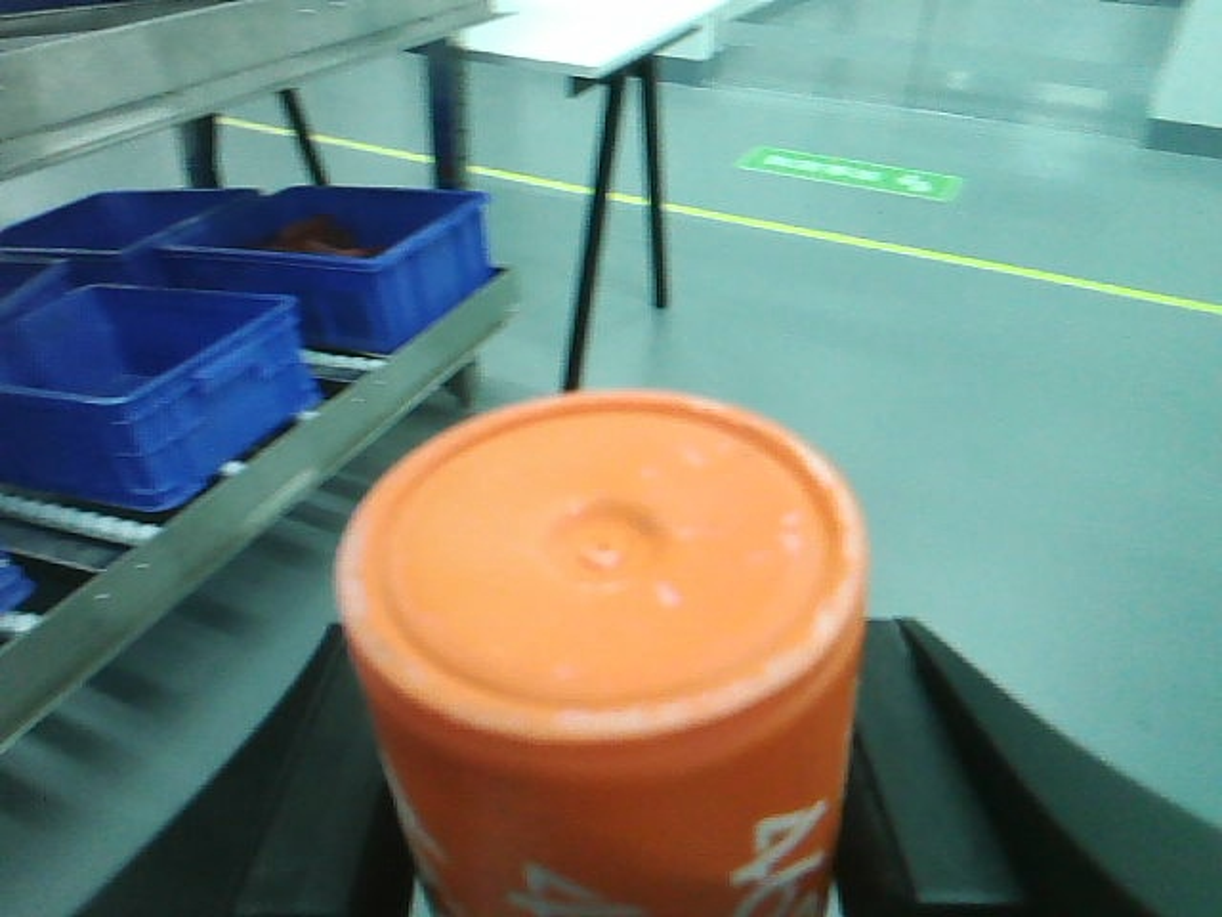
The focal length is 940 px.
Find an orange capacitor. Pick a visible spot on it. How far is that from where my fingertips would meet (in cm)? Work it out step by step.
Where the fingertips would meet: pixel (608, 663), depth ≈ 12.0 cm
Orange capacitor: pixel (604, 631), depth ≈ 7.8 cm
Ahead = object depth - fingertip depth = 7.8 - 12.0 = -4.2 cm
Right of the fingertips ≈ 0.0 cm
Down from the fingertips ≈ -1.3 cm
Distance = sqrt(ahead^2 + right^2 + down^2) = sqrt((-4.2)^2 + 0.0^2 + (-1.3)^2) = 4.4 cm
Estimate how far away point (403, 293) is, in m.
1.645
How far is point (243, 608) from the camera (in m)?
1.577
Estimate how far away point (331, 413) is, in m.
1.479
